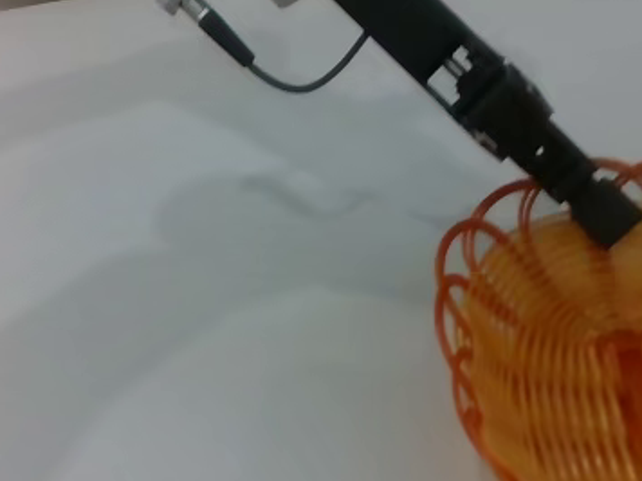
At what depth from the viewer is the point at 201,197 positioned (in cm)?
50.4

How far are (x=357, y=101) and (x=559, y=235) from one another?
7.60 inches

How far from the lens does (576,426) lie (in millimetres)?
356

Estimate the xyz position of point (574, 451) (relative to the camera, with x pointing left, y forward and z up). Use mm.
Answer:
(-79, 348, -66)

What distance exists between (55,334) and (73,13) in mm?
341

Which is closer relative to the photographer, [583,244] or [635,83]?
[583,244]

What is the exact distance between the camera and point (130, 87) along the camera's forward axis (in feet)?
1.996

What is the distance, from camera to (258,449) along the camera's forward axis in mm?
365

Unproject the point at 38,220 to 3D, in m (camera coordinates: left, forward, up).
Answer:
(0.130, 0.496, 0.009)

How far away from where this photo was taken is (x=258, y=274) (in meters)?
0.448

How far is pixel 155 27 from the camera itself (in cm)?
67.5

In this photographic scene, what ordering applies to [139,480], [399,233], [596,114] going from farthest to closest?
[596,114] > [399,233] > [139,480]

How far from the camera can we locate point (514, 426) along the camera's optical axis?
34.9 centimetres

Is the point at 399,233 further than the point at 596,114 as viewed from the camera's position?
No

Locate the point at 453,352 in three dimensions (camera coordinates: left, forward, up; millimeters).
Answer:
(-46, 387, -39)

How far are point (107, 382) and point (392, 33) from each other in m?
0.163

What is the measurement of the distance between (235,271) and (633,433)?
17.3 cm

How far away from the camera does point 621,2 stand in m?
0.643

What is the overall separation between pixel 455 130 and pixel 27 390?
24.7 cm

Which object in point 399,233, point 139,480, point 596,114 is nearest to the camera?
point 139,480

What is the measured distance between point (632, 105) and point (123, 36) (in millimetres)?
304

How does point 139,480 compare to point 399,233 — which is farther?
point 399,233

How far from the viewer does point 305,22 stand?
26.09 inches
